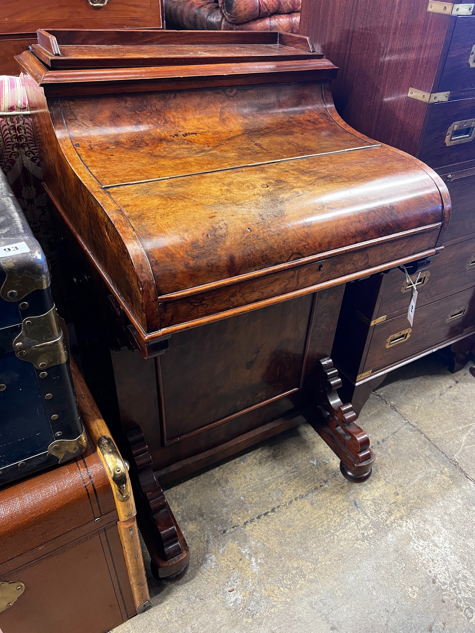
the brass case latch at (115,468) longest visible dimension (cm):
11.2
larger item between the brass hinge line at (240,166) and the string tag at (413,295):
brass hinge line
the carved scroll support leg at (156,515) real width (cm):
6.8
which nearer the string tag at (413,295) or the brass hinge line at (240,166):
brass hinge line
